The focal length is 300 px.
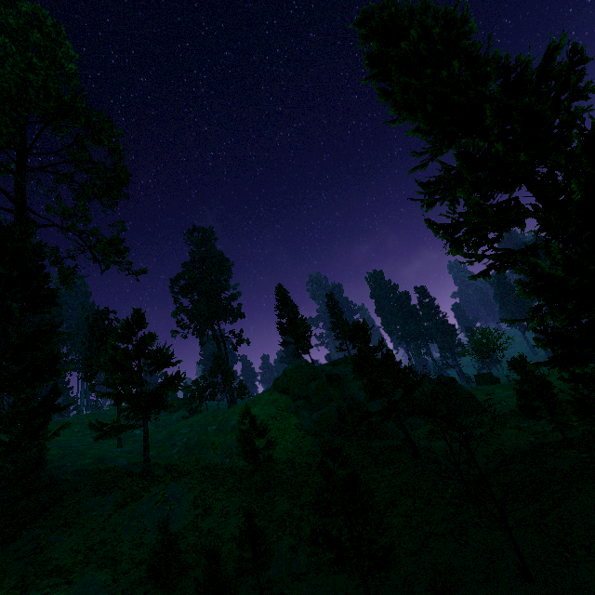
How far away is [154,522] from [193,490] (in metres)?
3.80

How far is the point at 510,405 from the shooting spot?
1344 inches

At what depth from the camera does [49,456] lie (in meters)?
32.4

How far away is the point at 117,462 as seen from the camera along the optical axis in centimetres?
3209

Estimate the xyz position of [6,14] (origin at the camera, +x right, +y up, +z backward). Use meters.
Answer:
(-34.69, 33.69, -35.41)

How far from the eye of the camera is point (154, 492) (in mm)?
22625

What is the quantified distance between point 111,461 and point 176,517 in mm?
16862

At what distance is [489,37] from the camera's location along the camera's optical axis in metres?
12.1

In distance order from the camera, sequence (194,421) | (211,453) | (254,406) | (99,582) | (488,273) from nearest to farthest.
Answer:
1. (488,273)
2. (99,582)
3. (211,453)
4. (254,406)
5. (194,421)

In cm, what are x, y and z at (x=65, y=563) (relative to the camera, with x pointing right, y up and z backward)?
(-1293, -1484, -1658)

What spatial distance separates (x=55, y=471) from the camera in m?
29.5

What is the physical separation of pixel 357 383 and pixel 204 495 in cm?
2200

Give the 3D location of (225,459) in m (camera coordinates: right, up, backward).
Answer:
(-7.85, -17.67, -32.41)

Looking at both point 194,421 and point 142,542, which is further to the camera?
point 194,421

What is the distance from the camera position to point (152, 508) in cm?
2117

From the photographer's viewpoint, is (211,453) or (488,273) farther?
(211,453)

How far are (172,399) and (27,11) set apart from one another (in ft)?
236

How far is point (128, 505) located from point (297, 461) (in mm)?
13183

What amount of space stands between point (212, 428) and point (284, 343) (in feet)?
57.5

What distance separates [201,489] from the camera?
78.5 ft

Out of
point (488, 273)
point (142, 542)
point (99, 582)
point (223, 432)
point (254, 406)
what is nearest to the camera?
point (488, 273)

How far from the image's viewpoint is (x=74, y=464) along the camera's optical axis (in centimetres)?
3120

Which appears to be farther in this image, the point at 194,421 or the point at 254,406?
the point at 194,421
